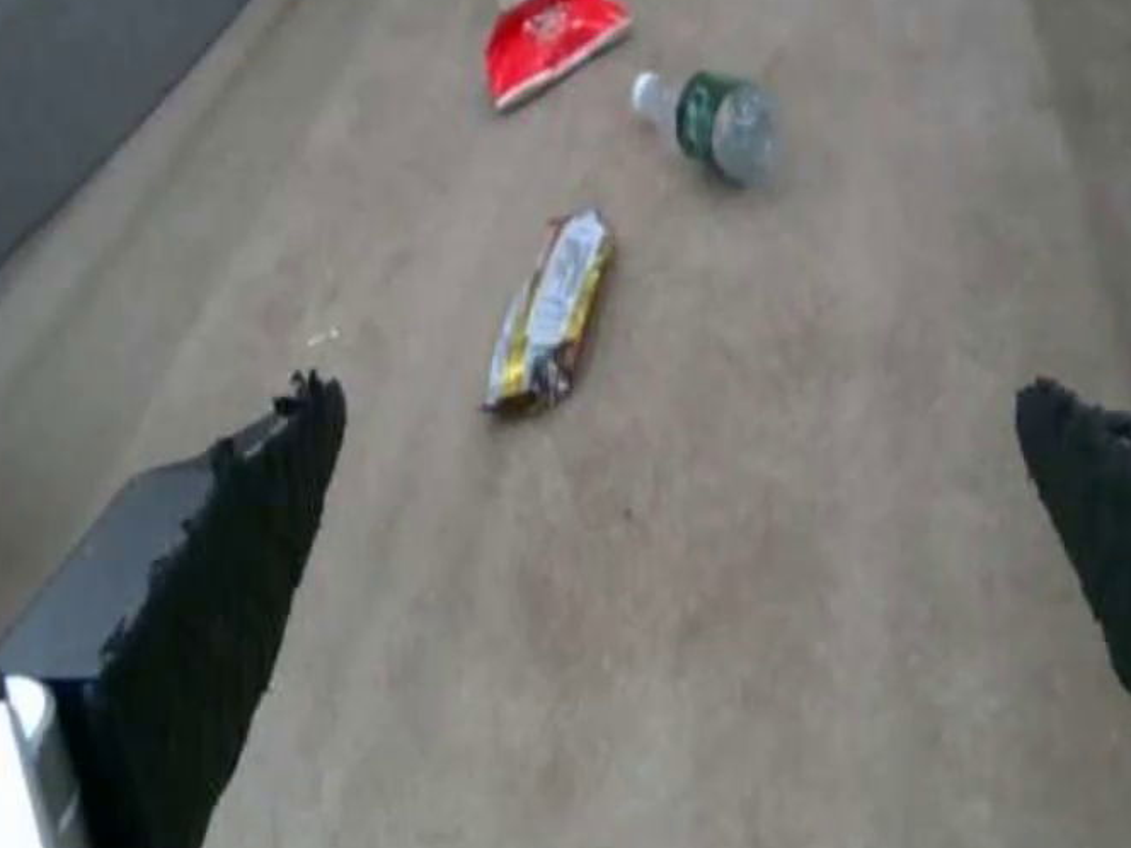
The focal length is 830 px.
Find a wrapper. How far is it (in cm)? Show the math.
Location: (552, 312)
Opposite edges: (519, 409), (580, 212)
Size in pixels = sqrt((580 - 519)^2 + (409 - 212)^2) = 206 px
Physical size: about 16.0 cm
Distance from the camera = focal length * physical size / size in pixels = 830 * 16.0 / 206 = 64.5 cm
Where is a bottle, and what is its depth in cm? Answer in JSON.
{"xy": [711, 118], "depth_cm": 67.2}
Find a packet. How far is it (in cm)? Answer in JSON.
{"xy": [552, 31], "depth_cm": 89.7}
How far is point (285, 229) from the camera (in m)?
0.869
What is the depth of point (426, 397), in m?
0.660
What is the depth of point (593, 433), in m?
0.592
